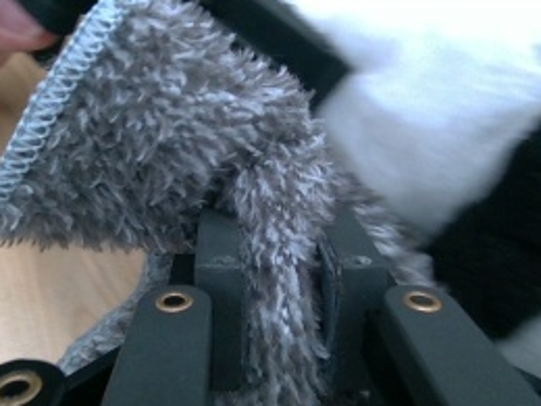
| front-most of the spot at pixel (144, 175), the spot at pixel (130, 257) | the spot at pixel (144, 175) |
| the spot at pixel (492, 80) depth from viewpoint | 4.4 in |
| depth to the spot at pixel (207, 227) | 3.5 in |
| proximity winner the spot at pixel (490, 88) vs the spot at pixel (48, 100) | the spot at pixel (48, 100) |
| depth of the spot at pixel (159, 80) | 3.5 in |
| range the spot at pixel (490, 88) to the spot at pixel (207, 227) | 3.0 in |
